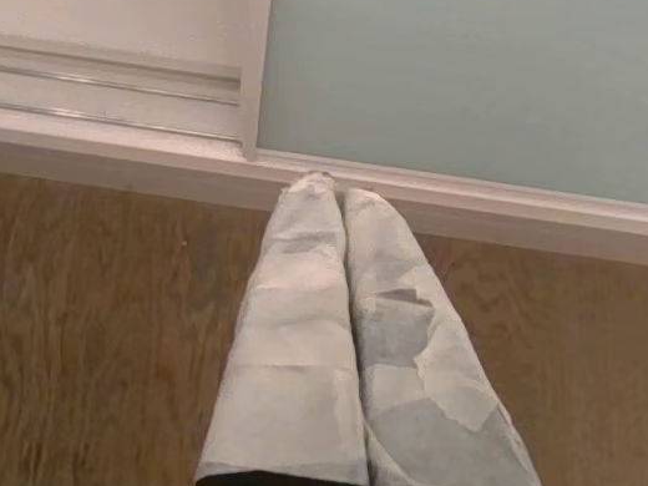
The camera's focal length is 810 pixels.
What's the depth to the spot at pixel x=57, y=420? Answer in a sentence.
Answer: From where the picture was taken, the spot at pixel x=57, y=420 is about 66.2 cm away.
Distance, the spot at pixel x=457, y=71 to the spot at pixel x=438, y=66? Answer in a sentence.
Answer: The distance separating the spot at pixel x=457, y=71 and the spot at pixel x=438, y=66 is roughly 1.6 cm.
Estimate the camera's range to the spot at pixel x=457, y=71. Answer in a sentence.
Answer: Relative to the camera, the spot at pixel x=457, y=71 sits at a depth of 59.9 cm.
How far is the spot at pixel x=470, y=33 from the spot at pixel x=57, y=420? Answer in a sentence.
Answer: Taking depth into account, the spot at pixel x=470, y=33 and the spot at pixel x=57, y=420 are 45.0 cm apart.
How much distance separates the camera from the spot at pixel x=438, y=66? Answer in a sentence.
Answer: The camera's distance to the spot at pixel x=438, y=66 comes out to 59.5 cm.
Figure out whether the spot at pixel x=20, y=295 or the spot at pixel x=470, y=33 is nearer the camera. Answer in a sentence.
Answer: Between the spot at pixel x=20, y=295 and the spot at pixel x=470, y=33, the nearer to the camera turns out to be the spot at pixel x=470, y=33.
How far from the camera would you say the spot at pixel x=525, y=340 is? Answer in a sentence.
Answer: The z-distance from the camera to the spot at pixel x=525, y=340 is 75.8 cm.
